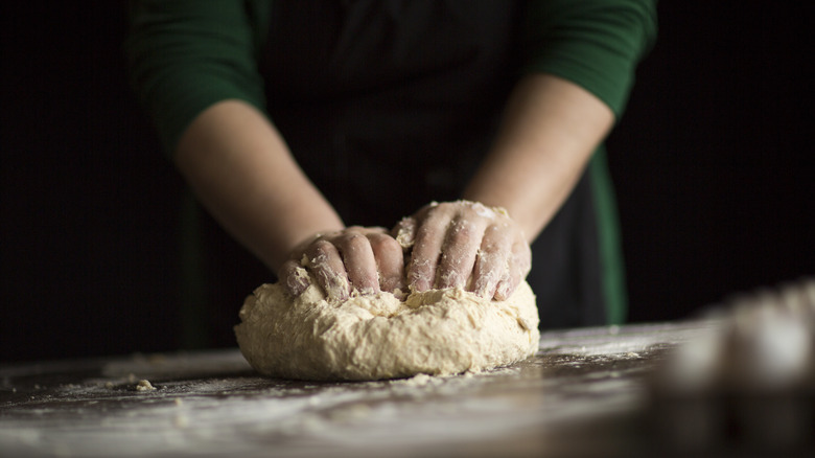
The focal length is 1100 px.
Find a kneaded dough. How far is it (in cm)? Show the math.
Pixel: (383, 334)
Opposite edges: (235, 334), (536, 329)
Apparent span = sqrt((536 - 235)^2 + (334 - 329)^2) = 301 px
Actual span: about 21.0 cm
Distance = focal length * actual span / apparent span = 1100 * 21.0 / 301 = 76.7 cm
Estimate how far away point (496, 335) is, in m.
0.774
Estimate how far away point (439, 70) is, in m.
1.065
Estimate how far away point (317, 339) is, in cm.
76.3
